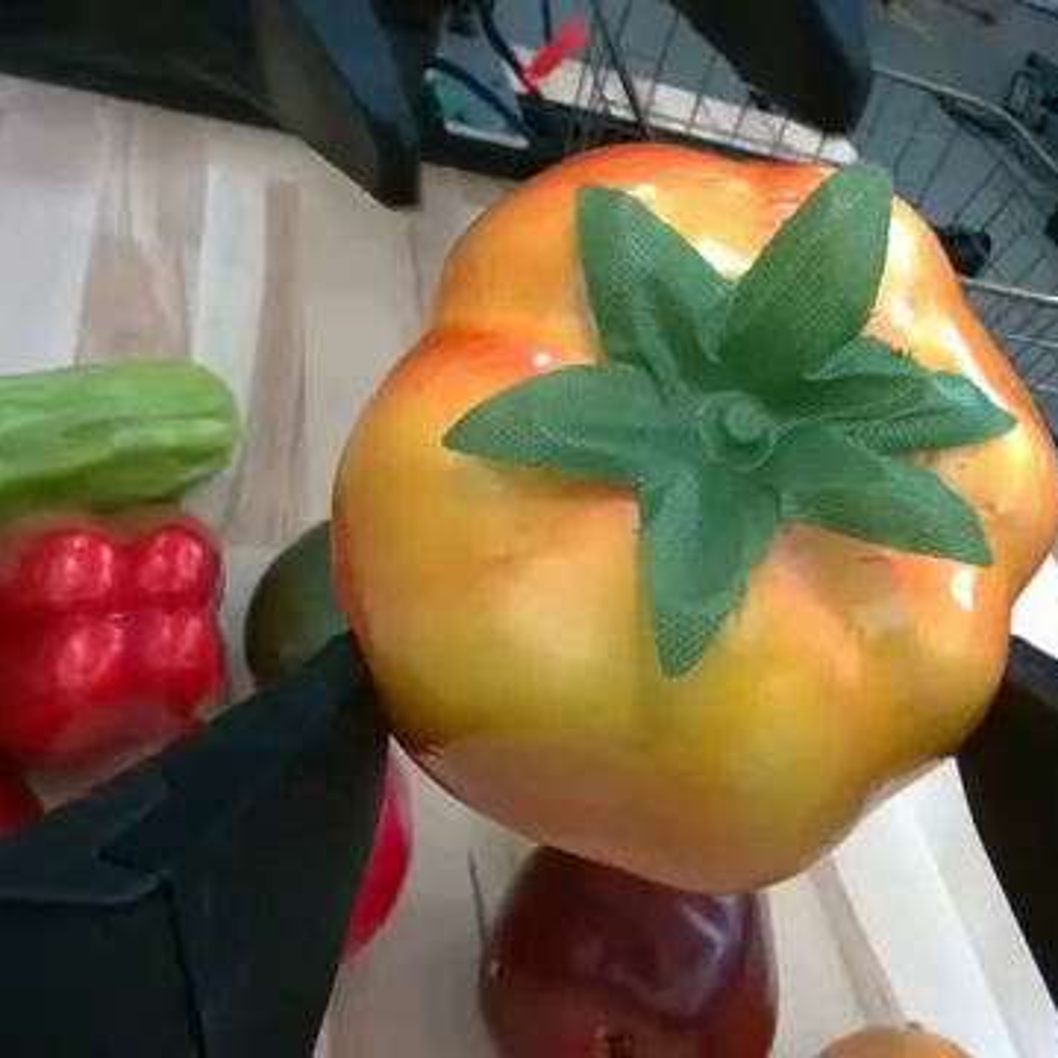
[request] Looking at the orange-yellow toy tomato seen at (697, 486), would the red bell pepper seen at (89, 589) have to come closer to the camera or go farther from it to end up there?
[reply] closer
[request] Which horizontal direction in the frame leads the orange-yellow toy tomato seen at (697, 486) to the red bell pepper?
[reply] left
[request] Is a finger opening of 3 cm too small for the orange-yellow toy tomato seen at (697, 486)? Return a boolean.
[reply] true
